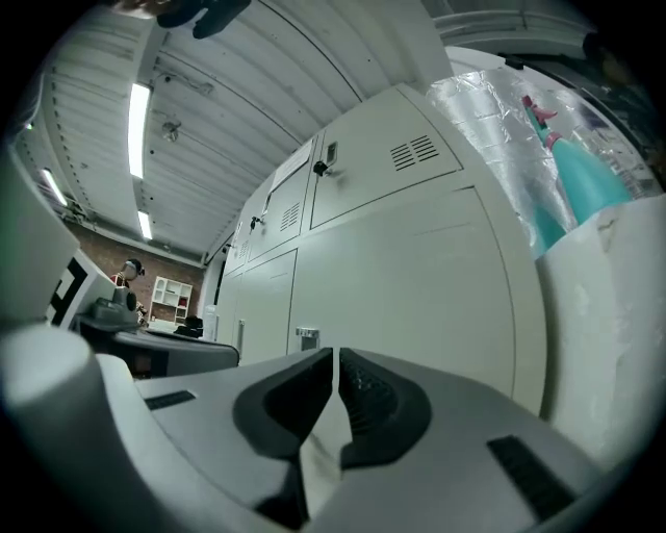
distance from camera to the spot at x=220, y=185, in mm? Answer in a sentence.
From the lens, the spot at x=220, y=185 is about 1739mm away.

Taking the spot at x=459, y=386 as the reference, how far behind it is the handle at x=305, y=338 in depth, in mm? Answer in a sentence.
The difference in camera distance, the handle at x=305, y=338 minus the spot at x=459, y=386, is 175mm.

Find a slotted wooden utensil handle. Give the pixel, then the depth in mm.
No slotted wooden utensil handle in view, so I can't say.

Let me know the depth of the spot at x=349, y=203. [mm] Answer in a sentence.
The camera's distance to the spot at x=349, y=203 comes out to 246mm.

